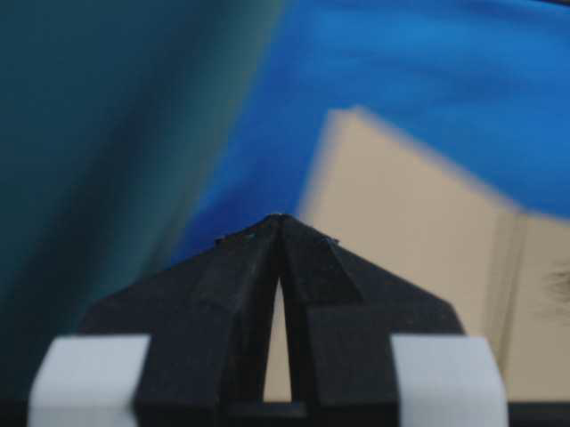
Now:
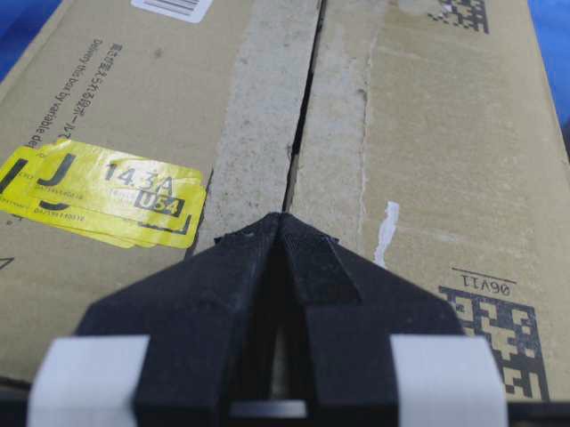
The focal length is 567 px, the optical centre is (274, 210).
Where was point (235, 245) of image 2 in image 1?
on the gripper
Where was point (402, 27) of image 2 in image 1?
out of view
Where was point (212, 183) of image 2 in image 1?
out of view
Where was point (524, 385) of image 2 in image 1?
out of view
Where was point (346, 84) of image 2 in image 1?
out of view
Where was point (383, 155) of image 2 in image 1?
out of view
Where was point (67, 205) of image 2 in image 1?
out of view
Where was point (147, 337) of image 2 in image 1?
on the gripper
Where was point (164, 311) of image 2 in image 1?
on the gripper
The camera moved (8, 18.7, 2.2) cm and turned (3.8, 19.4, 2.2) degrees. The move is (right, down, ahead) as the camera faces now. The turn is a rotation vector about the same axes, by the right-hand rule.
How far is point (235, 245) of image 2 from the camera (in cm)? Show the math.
Match in image 1: it moves with the camera, so can't triangulate
Estimated depth ≈ 11.7 cm
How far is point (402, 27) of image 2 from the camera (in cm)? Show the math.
Match in image 1: out of view, so can't triangulate
Estimated depth ≈ 20.7 cm
